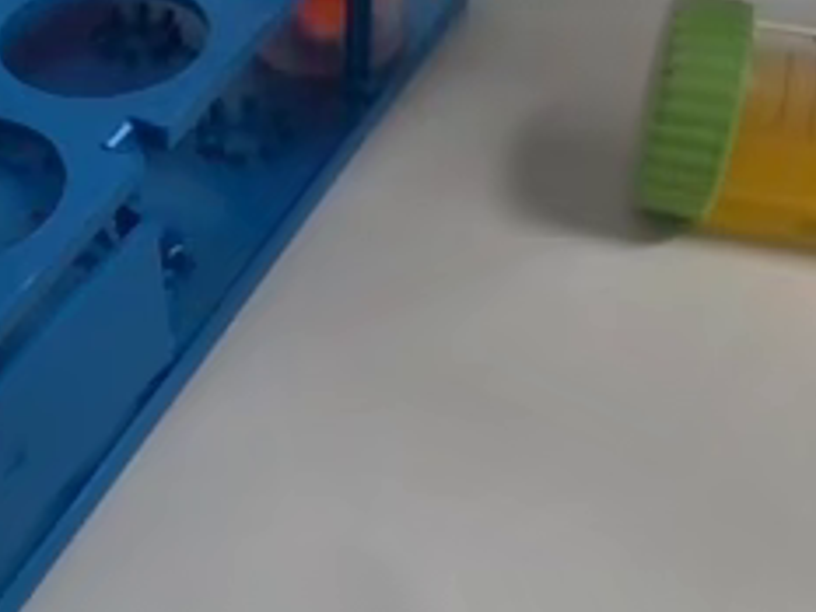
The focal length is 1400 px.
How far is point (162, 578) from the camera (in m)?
0.18
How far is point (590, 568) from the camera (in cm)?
17.4
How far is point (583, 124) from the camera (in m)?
0.24
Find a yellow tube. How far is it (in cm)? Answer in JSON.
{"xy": [793, 134], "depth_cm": 20.2}
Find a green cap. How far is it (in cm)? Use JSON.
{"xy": [698, 89], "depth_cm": 20.2}
